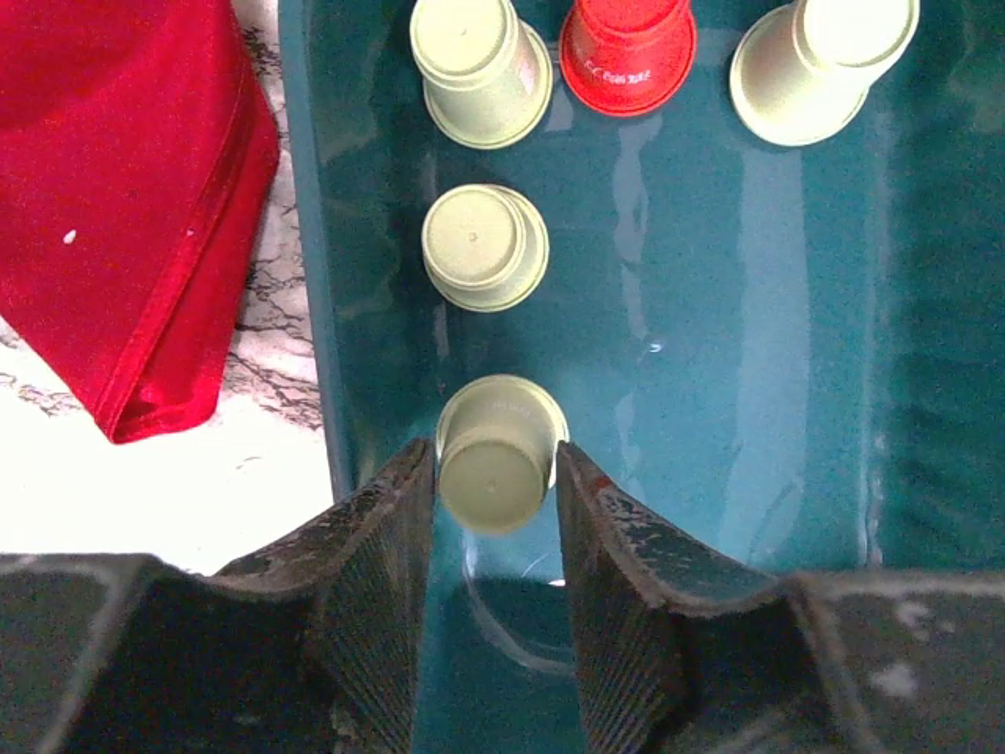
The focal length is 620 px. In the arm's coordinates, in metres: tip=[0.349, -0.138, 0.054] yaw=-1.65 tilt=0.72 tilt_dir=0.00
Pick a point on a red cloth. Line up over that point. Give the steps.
Red cloth: pixel (137, 129)
Where the gripper would land: (476, 453)
Offset right in the image: about -0.102 m
Offset up in the image: about 0.085 m
Image right, in the arm's axes = (cos(yaw), sin(yaw)) = (cos(-1.65), sin(-1.65)) = (-0.079, -0.997)
Image up, in the arm's axes = (-sin(yaw), cos(yaw)) = (0.997, -0.079)
Move = offset right * image right + offset up * image up = -0.102 * (-0.079, -0.997) + 0.085 * (0.997, -0.079) = (0.093, 0.095) m
Target = tip + move = (0.349, -0.138) + (0.093, 0.095) = (0.442, -0.043) m
Length of the move = sqrt(0.093^2 + 0.095^2) = 0.133 m
Already lined up (within 0.02 m)? 0.133 >= 0.02, so no
